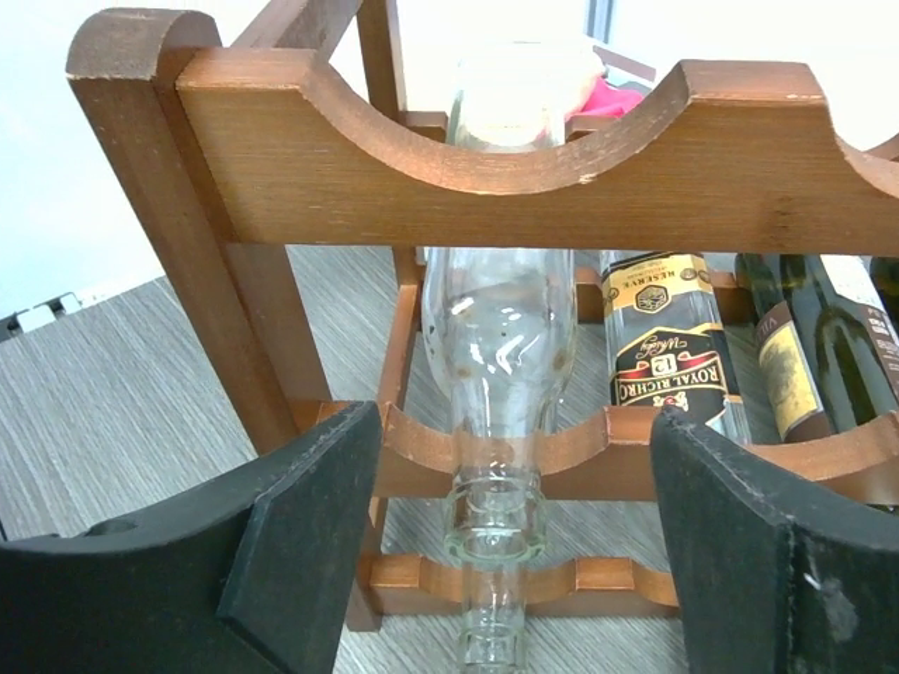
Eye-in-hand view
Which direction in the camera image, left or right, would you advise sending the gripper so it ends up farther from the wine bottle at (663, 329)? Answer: left
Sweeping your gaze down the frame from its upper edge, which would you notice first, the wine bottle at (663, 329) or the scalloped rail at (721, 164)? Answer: the scalloped rail
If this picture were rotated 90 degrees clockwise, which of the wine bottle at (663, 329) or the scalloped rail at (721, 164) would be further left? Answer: the wine bottle
